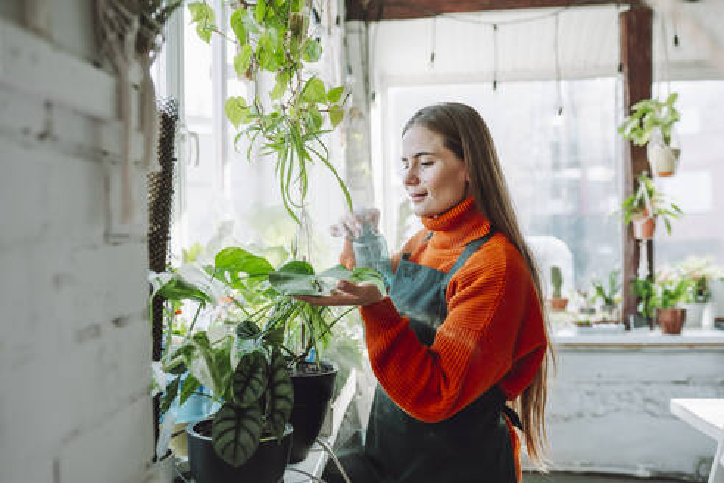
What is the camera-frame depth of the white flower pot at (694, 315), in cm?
312.9
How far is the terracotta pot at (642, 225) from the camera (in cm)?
293.4
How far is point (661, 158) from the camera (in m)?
2.861
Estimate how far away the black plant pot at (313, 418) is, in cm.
104.5
